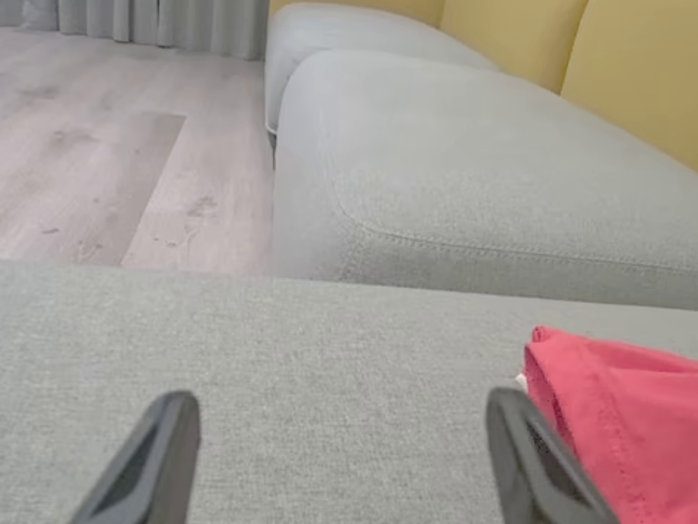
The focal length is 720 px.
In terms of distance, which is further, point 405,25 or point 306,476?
point 405,25

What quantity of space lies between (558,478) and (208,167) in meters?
1.796

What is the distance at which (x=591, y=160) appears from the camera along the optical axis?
86.4 centimetres

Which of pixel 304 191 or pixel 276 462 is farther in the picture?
pixel 304 191

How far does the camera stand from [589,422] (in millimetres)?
230

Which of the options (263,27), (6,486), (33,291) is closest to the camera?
(6,486)

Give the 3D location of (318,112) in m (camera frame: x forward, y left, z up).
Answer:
(1.041, 0.044, 0.206)

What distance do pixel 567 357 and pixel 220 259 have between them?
1113mm

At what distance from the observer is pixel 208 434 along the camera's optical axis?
0.825 ft

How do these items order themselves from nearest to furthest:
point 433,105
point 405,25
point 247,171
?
1. point 433,105
2. point 247,171
3. point 405,25

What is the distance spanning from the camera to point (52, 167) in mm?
1645

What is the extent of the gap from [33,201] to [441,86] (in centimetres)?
83.1

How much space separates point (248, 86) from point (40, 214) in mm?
1610

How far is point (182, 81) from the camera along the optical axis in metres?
2.750

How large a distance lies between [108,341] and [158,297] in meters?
0.062

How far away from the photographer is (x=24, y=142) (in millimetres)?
1797

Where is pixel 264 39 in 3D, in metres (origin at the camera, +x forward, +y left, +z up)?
(3.462, 0.388, 1.016)

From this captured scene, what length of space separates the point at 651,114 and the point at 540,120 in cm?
28.9

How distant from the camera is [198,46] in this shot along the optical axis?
3463 millimetres

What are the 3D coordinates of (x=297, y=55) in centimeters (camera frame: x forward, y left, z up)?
(173.8, 12.0, 47.3)

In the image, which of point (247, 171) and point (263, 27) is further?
point (263, 27)

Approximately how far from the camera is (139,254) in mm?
1294

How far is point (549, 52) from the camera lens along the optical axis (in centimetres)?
168.5
